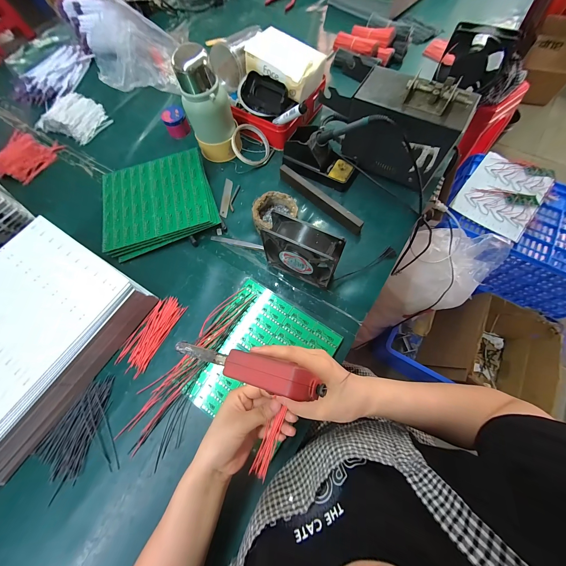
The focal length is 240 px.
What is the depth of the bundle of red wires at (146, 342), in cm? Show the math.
Opposite edges: (176, 298), (126, 371)
Real span across the view: about 15.3 cm
Span in the image = sqrt((176 - 126)^2 + (371 - 298)^2) = 88 px
Depth = focal length * real span / span in the image = 240 * 15.3 / 88 = 41.7 cm
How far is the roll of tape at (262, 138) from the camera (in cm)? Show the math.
Opposite edges: (250, 124), (250, 166)
Real span across the view: about 9.3 cm
Span in the image = 166 - 124 = 42 px
Depth = focal length * real span / span in the image = 240 * 9.3 / 42 = 53.1 cm
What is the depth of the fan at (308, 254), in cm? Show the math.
Opposite edges: (259, 231), (337, 265)
Real span across the view: about 13.9 cm
Span in the image = sqrt((337 - 259)^2 + (265 - 231)^2) = 85 px
Depth = focal length * real span / span in the image = 240 * 13.9 / 85 = 39.2 cm
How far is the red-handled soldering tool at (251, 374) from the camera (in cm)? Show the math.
Opposite edges: (175, 350), (326, 390)
Real span across the view: about 16.1 cm
Span in the image = sqrt((326 - 175)^2 + (390 - 350)^2) = 156 px
Depth = focal length * real span / span in the image = 240 * 16.1 / 156 = 24.8 cm
